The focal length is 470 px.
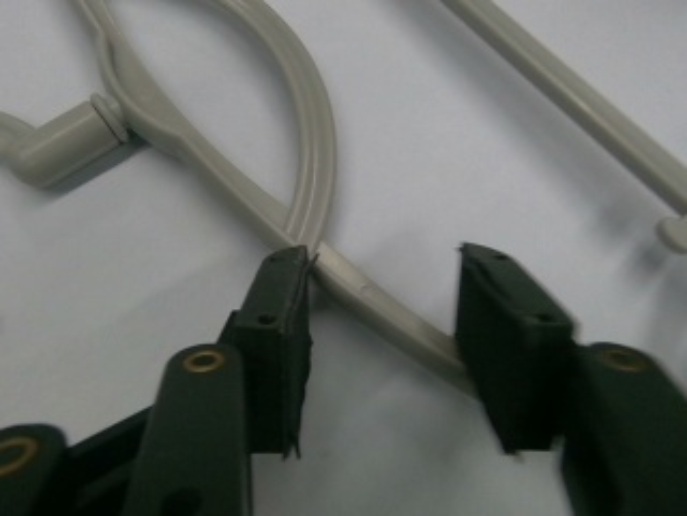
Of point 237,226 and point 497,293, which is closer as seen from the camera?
point 497,293

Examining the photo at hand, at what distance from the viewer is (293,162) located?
129mm

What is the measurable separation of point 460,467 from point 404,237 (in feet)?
0.188

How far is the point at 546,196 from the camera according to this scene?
134 mm

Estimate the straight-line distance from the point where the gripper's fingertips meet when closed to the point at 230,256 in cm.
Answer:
3.7

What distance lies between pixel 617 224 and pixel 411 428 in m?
0.083

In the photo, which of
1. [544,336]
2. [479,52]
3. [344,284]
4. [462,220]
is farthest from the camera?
[479,52]

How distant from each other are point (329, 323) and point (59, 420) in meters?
0.064

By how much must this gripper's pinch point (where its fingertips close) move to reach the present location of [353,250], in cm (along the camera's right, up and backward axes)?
(-0.5, 0.9, -0.8)

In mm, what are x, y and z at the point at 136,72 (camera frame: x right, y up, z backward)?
(-58, 52, -129)

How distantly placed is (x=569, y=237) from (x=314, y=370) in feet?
0.260

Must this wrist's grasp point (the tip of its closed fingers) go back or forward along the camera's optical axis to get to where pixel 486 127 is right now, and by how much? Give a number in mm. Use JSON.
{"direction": "forward", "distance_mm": 26}

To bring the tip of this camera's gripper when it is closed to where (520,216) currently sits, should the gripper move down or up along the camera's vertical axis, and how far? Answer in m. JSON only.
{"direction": "up", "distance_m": 0.019}

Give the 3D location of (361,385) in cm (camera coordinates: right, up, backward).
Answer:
(0.4, -3.0, -11.0)

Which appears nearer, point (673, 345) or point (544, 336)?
point (544, 336)

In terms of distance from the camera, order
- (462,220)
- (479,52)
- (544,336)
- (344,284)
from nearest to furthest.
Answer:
1. (544,336)
2. (344,284)
3. (462,220)
4. (479,52)

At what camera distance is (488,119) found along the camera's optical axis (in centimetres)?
14.1

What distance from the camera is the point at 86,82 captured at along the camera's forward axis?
0.131m

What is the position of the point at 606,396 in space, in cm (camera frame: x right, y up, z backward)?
(3.4, -1.8, -6.1)

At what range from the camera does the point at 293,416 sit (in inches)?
2.96

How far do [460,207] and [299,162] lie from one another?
46 mm

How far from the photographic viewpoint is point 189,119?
0.426ft

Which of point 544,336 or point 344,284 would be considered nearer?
point 544,336

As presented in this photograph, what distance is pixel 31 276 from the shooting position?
0.111 meters

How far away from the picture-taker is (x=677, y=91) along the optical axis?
0.500 feet

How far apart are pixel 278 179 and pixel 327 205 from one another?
0.017m

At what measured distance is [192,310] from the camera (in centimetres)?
11.2
